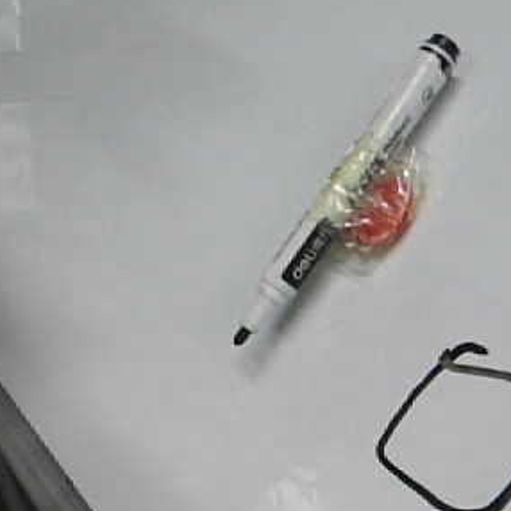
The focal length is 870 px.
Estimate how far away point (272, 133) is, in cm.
40.1
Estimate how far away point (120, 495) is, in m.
0.376
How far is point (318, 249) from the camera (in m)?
0.342
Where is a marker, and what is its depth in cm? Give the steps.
Pixel: (422, 83)
Opposite edges: (239, 344), (451, 39)
Span in pixels = √((451 − 239)² + (344 − 39)²) = 371 px
Actual span ≈ 14.5 cm
Depth = focal length × actual span ÷ span in pixels = 870 × 14.5 ÷ 371 = 34.0 cm
